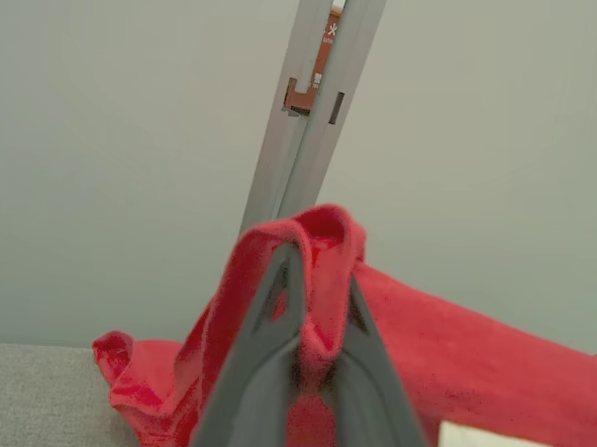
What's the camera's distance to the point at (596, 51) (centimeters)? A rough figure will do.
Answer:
56 centimeters.
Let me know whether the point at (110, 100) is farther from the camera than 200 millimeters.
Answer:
Yes.
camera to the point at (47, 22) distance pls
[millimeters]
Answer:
424 millimeters.
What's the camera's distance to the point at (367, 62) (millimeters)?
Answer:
505 millimeters.
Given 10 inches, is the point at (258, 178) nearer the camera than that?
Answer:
No.
